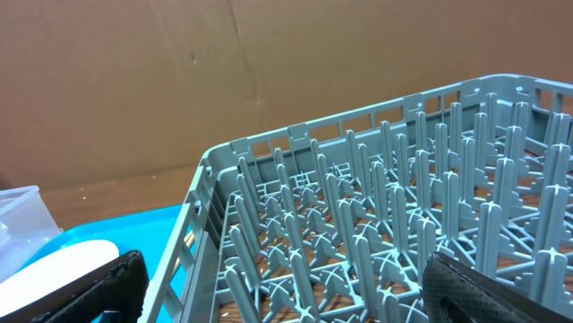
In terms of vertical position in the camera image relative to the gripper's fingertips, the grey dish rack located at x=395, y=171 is further up.
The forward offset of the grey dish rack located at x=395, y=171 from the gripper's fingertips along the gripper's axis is 32 cm.
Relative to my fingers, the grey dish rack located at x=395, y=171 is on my right.
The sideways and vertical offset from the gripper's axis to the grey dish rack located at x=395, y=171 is 16 cm right and 12 cm down.
